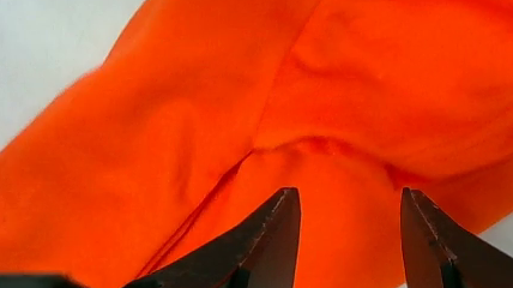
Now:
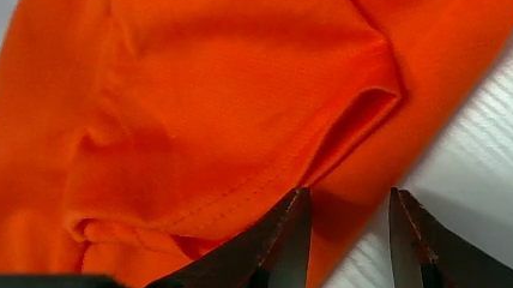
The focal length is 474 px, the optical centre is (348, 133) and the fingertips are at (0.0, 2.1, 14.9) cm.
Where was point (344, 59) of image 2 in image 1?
out of view
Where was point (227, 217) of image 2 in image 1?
[445, 162]
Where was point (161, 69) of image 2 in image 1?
[390, 14]
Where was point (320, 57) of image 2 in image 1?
out of view
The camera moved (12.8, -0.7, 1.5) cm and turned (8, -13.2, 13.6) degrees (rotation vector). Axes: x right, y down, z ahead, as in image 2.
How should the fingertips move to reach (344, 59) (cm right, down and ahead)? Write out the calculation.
Same point in image 1: out of view, so can't triangulate
Estimated depth ~ 15.5 cm
Right of the camera = (x - centre x) * depth / focal length = (344 - 348) * 15.5 / 474 = -0.1 cm
Down from the camera = (y - centre y) * depth / focal length = (59 - 133) * 15.5 / 474 = -2.4 cm
From the fingertips = (right, down, depth) - fingertips = (-0.1, -2.4, 15.5) - (0.0, 2.1, 14.9) = (-0.1, -4.5, 0.6) cm
Between the fingers? no
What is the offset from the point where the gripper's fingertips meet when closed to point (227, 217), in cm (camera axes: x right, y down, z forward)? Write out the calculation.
Same point in image 1: (445, 162)
Lens distortion: small
With the camera's turn undone = (445, 162) rotated by (-8, 13.2, -13.6) degrees = (581, 194)
Shift in x = 581 - 227 = 354 px
Pixels from centre = 581 - 348 = 233 px
Depth = (focal length * move right - pixels from centre * move ahead) / shift = (474 * 12.8 - 233 * 1.5) / 354 = (6067.2 - 349.5) / 354 = 5717.7 / 354 = 16.2 cm
Right of the camera = (x - centre x) * depth / focal length = (227 - 348) * 16.2 / 474 = -4.1 cm
Down from the camera = (y - centre y) * depth / focal length = (217 - 133) * 16.2 / 474 = 2.9 cm
From the fingertips = (right, down, depth) - fingertips = (-4.1, 2.9, 16.2) - (0.0, 2.1, 14.9) = (-4.1, 0.8, 1.3) cm
Between the fingers? maybe
